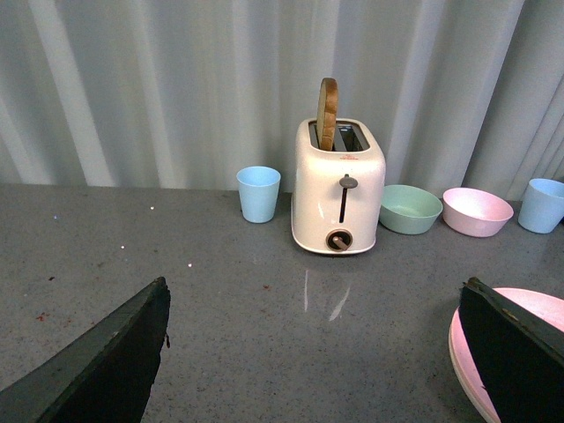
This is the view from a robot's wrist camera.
Operator: how far away is the surface at (478, 359) from the camera in this shot
Robot: 9.1 cm.
Operator: From where this photo was taken, how far away is the surface at (477, 317)?
Robot: 9.1 cm.
Operator: Depth reading at the surface at (483, 213)?
Robot: 67.3 cm.
Operator: What distance separates the surface at (406, 143) from the camera?
Robot: 68.9 cm.
Operator: How far does the surface at (251, 302) lie from the point of view of this shot?
Robot: 47.6 cm.
Operator: How far is the surface at (406, 143) to the surface at (478, 359)?
Robot: 65.4 cm.
Operator: What distance is the surface at (62, 57) from the camera at?
Robot: 59.7 cm.
Operator: How far from the camera would you say the surface at (338, 85) is?
Robot: 64.4 cm.
